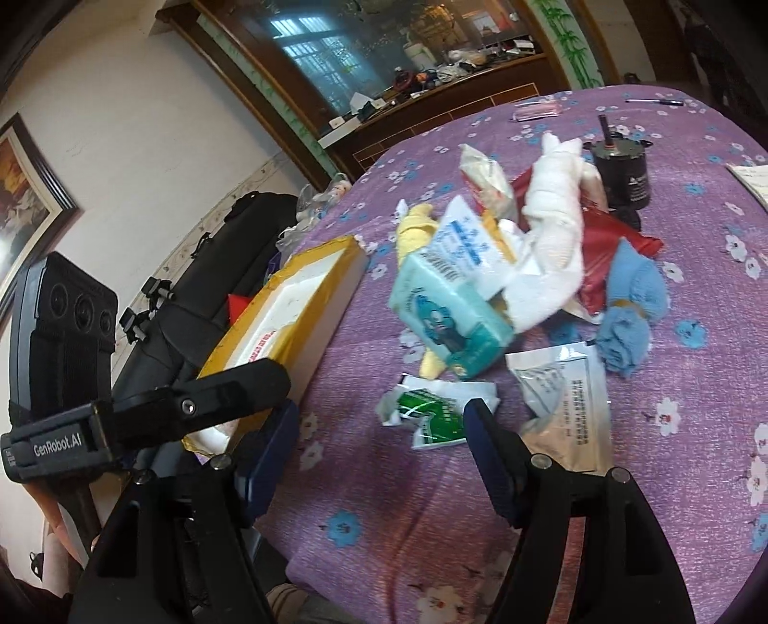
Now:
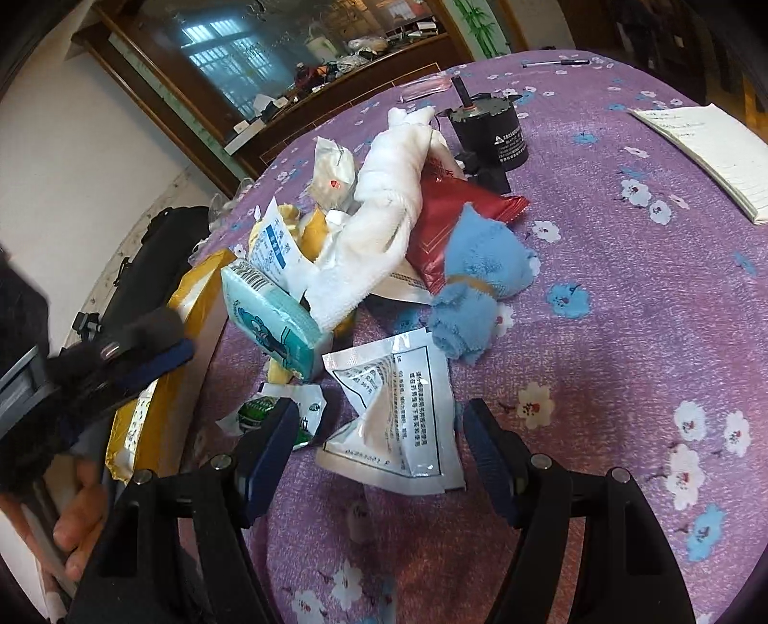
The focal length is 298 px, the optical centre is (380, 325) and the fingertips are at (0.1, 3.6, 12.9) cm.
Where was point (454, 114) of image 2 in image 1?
[594, 149]
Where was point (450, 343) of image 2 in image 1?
[621, 357]
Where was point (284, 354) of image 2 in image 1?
[459, 348]
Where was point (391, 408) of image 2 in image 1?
[560, 409]
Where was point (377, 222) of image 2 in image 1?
[562, 240]
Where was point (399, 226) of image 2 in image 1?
[574, 247]
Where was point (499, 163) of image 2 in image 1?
[630, 202]
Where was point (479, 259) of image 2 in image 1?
[642, 289]
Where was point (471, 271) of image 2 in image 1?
[635, 298]
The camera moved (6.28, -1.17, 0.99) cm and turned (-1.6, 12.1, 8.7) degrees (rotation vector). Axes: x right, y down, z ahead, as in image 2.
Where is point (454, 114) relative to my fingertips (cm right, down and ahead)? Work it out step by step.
In image 1: (594, 149)
Lens distortion: too large to triangulate
Depth by eye ≈ 19.1 cm
Right of the camera ≈ 6.0 cm
Down from the camera ≈ -17.1 cm
From the fingertips = (right, down, depth) - fingertips = (6.0, -17.1, 19.1) - (0.1, 3.6, 12.9) = (5.9, -20.7, 6.2) cm
Would closing now pinch that exact spot? no
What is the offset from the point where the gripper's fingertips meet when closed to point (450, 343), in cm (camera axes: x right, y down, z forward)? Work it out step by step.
In image 1: (621, 357)
Lens distortion: too large to triangulate
Depth by eye ≈ 12.4 cm
Right of the camera = (x - centre x) · depth / focal length = (450 - 380) · 12.4 / 298 = 2.9 cm
Down from the camera = (y - centre y) · depth / focal length = (343 - 325) · 12.4 / 298 = 0.7 cm
From the fingertips = (right, down, depth) - fingertips = (2.9, 0.7, 12.4) - (0.1, 3.6, 12.9) = (2.8, -2.9, -0.5) cm
Would closing now pinch that exact spot? no
